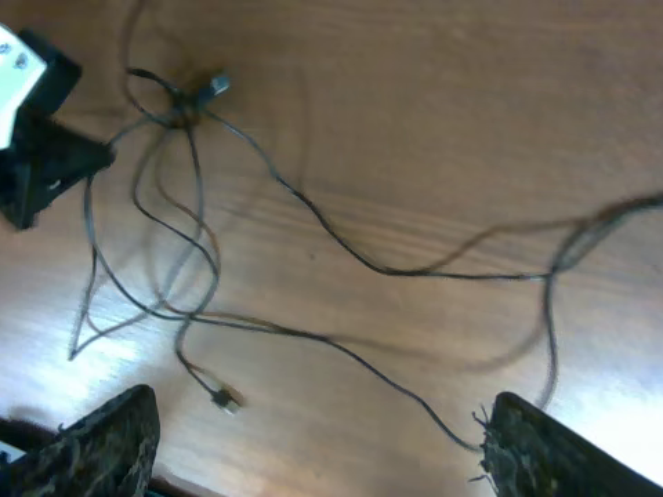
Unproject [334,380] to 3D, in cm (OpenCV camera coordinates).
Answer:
(0.3, 12.1, 41.1)

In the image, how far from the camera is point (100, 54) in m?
0.44

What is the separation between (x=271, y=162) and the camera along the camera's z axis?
15.62 inches

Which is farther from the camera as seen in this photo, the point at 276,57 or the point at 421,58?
the point at 276,57

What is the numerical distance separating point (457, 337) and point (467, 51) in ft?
0.73

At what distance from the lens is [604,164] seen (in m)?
0.32

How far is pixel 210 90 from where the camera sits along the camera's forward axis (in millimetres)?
402

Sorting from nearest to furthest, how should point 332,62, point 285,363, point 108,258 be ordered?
point 332,62 < point 285,363 < point 108,258

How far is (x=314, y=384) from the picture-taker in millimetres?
419

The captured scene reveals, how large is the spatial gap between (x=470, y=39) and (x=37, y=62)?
0.969 ft

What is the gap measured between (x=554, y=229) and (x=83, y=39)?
46.9cm

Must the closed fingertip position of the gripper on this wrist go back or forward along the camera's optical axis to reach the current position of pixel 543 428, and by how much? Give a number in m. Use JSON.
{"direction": "back", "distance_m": 0.020}

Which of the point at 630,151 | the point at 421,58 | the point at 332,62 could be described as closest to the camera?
the point at 630,151

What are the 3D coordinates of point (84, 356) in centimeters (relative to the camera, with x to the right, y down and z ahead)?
(-28.3, 12.4, 50.8)

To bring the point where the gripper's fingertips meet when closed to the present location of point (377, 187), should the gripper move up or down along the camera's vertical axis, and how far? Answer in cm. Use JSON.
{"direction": "up", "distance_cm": 8.5}

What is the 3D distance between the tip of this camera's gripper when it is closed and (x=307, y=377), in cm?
33.7

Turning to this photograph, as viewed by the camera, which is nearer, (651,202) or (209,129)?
(651,202)

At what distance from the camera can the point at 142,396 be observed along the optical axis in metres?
0.09

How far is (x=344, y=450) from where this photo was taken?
1.377ft

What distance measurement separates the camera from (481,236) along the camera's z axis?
35.0 cm

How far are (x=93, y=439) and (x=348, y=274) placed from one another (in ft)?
1.07

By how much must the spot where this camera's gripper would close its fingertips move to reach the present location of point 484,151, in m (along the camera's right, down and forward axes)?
(0.117, -0.108, 0.245)

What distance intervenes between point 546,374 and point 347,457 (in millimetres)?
194

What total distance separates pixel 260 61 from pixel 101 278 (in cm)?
28.6

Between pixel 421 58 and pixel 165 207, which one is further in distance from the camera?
pixel 165 207

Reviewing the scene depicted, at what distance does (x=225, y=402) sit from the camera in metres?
0.45

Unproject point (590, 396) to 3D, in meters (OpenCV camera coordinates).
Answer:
(0.199, 0.114, 0.343)
